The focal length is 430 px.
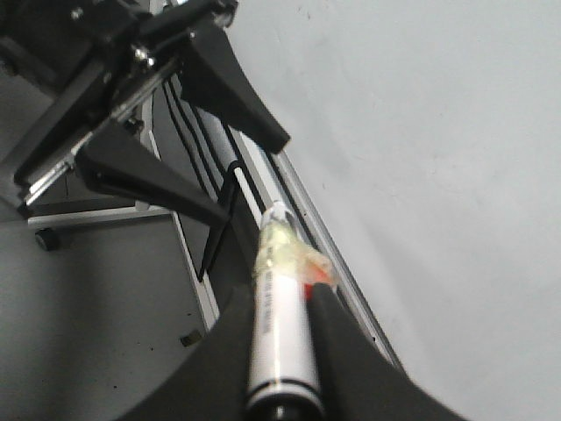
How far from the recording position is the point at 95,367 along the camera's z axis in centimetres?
103.2

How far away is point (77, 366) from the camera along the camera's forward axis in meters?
1.021

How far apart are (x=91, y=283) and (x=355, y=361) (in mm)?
1245

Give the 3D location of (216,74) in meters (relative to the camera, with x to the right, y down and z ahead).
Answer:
(-0.033, -0.063, 0.213)

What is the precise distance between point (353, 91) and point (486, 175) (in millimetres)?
125

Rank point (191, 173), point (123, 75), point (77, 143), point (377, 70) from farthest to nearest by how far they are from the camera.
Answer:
point (191, 173)
point (377, 70)
point (123, 75)
point (77, 143)

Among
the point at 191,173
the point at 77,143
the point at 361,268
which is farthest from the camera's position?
the point at 191,173

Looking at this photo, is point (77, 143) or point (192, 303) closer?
point (77, 143)

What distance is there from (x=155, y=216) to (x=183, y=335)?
41.2cm

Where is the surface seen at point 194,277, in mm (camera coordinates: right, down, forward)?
(-165, 140, 788)

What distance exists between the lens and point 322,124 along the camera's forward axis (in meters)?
0.357

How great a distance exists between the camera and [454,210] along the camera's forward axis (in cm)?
24.7

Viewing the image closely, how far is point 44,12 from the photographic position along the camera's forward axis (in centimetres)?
18.3

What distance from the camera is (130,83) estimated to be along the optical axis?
8.23 inches

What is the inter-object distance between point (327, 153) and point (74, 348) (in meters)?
0.965

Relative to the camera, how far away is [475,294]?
24.0cm

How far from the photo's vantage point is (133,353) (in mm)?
1091

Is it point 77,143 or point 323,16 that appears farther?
point 323,16

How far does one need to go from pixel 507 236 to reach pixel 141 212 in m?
1.221

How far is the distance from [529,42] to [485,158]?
0.058 meters

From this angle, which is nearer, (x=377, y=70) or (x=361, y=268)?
(x=377, y=70)

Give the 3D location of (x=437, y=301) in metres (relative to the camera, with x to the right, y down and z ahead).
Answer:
(0.094, 0.061, 0.265)

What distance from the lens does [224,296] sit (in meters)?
0.684
